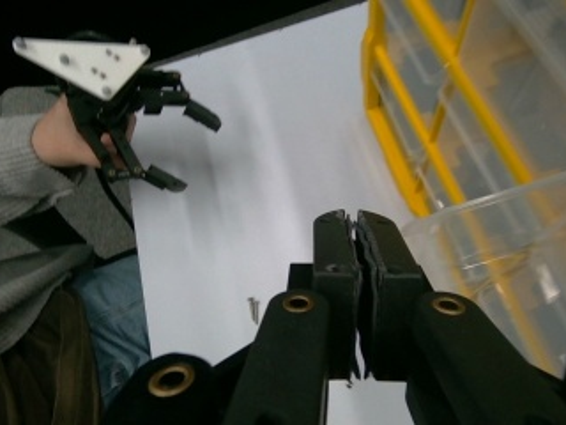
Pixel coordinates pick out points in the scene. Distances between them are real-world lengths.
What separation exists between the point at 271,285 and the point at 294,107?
0.242 m

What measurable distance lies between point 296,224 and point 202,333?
156mm

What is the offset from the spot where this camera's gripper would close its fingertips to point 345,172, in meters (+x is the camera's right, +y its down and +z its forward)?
(0.059, -0.054, 0.349)

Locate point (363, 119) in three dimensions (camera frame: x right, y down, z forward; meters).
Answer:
(0.104, -0.119, 0.486)

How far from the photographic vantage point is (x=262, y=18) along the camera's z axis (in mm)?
1236

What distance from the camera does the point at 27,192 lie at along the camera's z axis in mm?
456

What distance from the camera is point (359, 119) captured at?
1.596ft

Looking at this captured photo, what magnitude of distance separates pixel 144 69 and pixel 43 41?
0.104 m

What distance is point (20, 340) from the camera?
486 millimetres

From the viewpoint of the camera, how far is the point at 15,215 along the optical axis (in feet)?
1.563

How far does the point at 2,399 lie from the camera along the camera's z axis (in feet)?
1.425

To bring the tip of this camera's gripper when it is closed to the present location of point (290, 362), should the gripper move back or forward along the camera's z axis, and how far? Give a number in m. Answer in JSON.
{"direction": "back", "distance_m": 0.056}

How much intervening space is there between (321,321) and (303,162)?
422 millimetres

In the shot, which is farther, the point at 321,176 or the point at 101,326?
the point at 101,326

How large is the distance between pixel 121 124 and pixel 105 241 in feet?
3.216

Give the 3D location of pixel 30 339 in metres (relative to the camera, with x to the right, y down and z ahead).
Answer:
(-0.304, 0.153, 0.488)

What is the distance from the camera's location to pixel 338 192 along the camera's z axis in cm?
45.1

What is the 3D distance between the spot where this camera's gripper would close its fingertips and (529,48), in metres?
0.137

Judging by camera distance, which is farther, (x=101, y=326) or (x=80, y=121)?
(x=101, y=326)

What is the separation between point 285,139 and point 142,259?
0.227 metres

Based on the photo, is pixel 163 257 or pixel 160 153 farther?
pixel 160 153

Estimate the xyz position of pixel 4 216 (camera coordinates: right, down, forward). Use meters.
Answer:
(-0.323, 0.005, 0.471)

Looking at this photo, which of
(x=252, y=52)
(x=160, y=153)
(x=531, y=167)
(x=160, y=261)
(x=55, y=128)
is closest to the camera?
(x=531, y=167)

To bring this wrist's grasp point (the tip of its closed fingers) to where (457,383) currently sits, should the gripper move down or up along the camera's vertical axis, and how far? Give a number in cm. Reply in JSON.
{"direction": "down", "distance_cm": 1.7}

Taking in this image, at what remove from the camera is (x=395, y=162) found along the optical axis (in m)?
0.426

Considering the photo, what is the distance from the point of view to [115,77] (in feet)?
1.074

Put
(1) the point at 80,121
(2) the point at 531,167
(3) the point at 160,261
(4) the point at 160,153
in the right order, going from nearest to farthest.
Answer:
(2) the point at 531,167, (1) the point at 80,121, (3) the point at 160,261, (4) the point at 160,153
